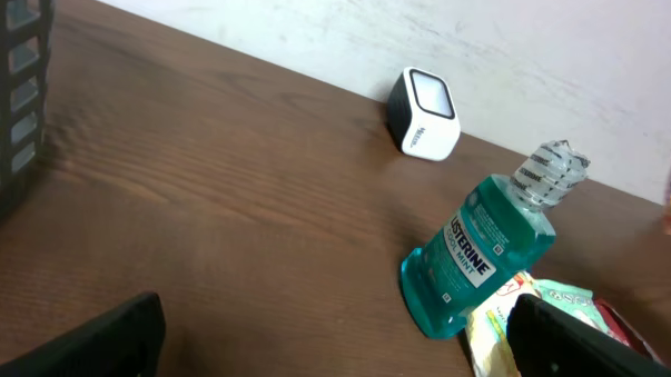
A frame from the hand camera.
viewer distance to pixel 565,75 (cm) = 63.4
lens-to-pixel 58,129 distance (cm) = 30.6
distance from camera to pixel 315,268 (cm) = 30.9
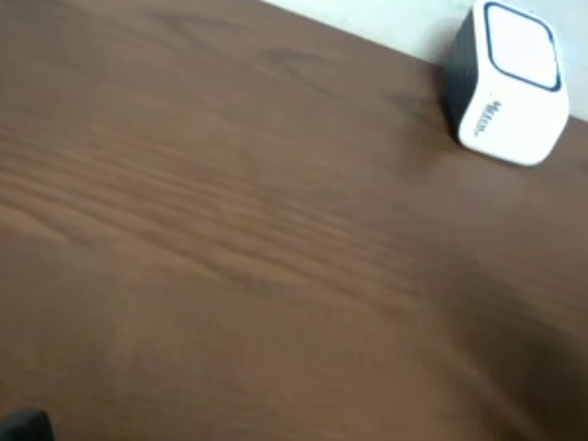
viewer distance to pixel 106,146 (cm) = 36.6
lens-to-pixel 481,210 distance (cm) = 45.2
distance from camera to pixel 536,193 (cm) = 50.2
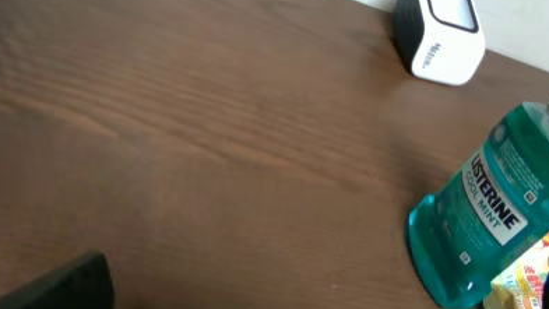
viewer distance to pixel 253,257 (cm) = 28.2
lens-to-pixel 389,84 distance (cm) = 47.6
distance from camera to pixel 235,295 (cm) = 26.1
